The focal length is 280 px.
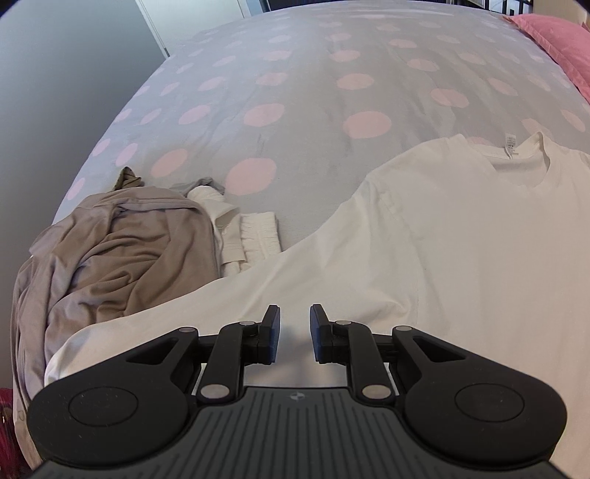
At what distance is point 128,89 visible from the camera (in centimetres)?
150.2

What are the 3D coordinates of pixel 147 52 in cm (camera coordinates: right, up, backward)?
(-125.5, 162.5, -162.3)

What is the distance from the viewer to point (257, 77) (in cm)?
54.1

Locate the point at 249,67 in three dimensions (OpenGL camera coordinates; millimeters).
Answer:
(-121, 454, -586)

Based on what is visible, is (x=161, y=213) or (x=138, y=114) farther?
(x=138, y=114)

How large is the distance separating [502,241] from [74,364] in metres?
0.427

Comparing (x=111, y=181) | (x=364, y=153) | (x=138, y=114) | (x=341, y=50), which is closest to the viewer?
(x=364, y=153)

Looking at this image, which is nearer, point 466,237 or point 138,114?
point 466,237

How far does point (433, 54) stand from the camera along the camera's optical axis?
19.37 inches

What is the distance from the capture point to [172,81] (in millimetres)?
693

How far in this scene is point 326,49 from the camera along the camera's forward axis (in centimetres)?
56.9

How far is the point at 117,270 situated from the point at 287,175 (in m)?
0.239

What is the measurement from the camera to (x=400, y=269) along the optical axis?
26.1cm

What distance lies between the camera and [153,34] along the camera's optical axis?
64.18 inches

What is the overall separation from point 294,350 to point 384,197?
0.620 ft

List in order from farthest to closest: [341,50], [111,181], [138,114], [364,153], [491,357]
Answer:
[138,114] > [341,50] > [111,181] > [364,153] > [491,357]

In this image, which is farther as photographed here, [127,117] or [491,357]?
[127,117]

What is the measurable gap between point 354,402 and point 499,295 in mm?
248

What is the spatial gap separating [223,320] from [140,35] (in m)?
2.531

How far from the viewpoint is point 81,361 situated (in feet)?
0.477

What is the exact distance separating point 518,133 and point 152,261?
1.825 ft

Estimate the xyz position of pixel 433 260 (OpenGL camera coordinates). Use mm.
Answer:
(139, -14, -257)

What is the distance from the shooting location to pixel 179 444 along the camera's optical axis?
0.138 ft
